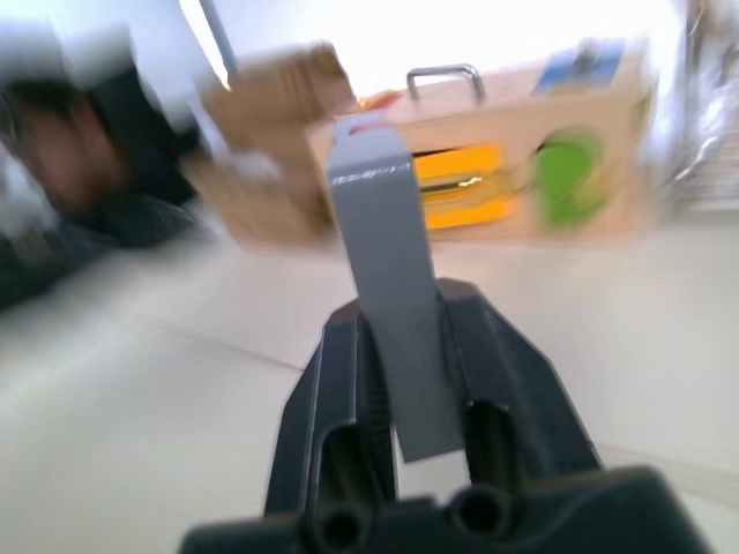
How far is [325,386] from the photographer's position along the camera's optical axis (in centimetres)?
6.9

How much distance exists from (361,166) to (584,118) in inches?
11.46

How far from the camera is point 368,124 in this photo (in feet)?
0.353

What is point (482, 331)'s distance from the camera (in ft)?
0.236

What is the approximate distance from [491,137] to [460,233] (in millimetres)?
96

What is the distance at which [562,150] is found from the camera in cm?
32.7

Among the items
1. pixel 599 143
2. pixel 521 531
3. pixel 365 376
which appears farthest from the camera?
pixel 599 143

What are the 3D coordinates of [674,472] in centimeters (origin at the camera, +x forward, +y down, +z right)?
(21.2, 9.3, 14.4)

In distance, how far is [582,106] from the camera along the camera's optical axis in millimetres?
306

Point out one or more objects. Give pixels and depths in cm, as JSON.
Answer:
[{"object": "lid", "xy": [387, 290], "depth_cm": 8.1}]

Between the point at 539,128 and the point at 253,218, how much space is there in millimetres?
350

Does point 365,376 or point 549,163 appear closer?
point 365,376

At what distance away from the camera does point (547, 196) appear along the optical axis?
35.3 cm

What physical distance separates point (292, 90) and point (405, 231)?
540mm

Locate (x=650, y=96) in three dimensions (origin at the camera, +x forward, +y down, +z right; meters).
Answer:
(0.321, -0.129, 0.201)

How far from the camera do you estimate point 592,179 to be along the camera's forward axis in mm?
332

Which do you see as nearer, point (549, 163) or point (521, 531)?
point (521, 531)

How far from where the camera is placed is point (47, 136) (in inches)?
29.63
